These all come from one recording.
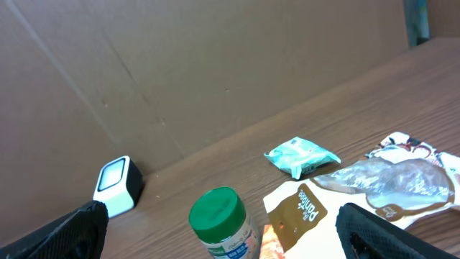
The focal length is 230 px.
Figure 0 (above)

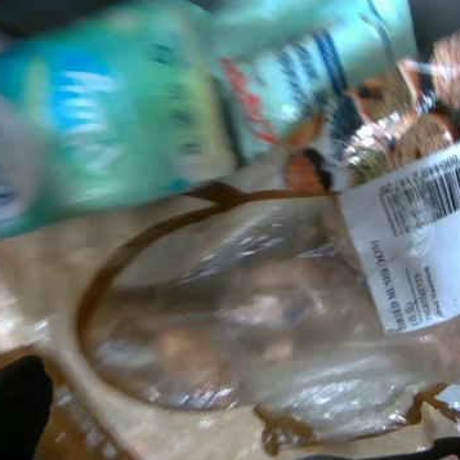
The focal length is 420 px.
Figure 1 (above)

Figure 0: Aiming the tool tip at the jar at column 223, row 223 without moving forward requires 5 mm left and 127 mm down.
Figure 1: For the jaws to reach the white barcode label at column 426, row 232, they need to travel 49 mm right, 21 mm up and 35 mm forward.
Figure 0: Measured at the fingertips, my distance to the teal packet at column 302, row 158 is 298 mm.
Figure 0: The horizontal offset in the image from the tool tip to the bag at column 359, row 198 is 144 mm right.
